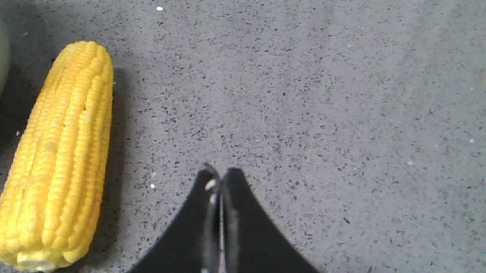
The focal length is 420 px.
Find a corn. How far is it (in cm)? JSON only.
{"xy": [59, 153], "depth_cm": 22.6}
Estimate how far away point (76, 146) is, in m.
0.233
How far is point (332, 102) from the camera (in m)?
0.311
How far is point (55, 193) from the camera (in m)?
0.211
